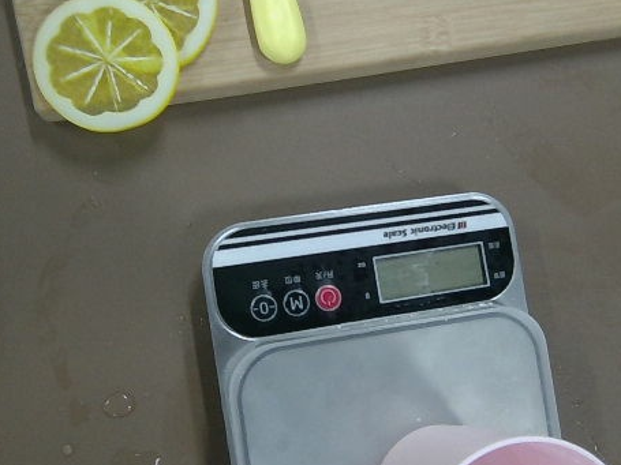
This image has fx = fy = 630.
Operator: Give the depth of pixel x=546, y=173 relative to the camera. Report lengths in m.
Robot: Roughly 0.329 m from the viewpoint.
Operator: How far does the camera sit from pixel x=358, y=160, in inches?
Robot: 12.4 in.
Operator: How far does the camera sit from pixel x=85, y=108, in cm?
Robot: Close to 27.7 cm.
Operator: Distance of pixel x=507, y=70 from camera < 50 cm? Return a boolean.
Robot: true
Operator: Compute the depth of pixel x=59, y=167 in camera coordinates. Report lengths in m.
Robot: Looks like 0.293 m.
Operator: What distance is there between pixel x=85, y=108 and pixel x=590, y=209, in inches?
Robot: It comes to 10.0 in.
